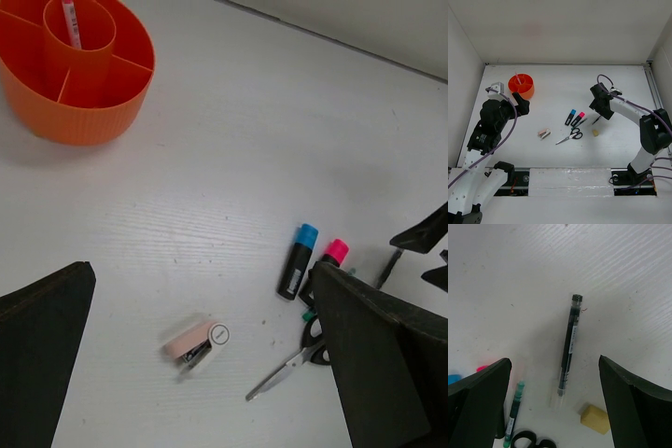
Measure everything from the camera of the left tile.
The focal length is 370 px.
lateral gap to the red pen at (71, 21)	127 millimetres to the left.
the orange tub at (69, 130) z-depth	360 millimetres.
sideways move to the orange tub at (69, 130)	139 millimetres to the left.
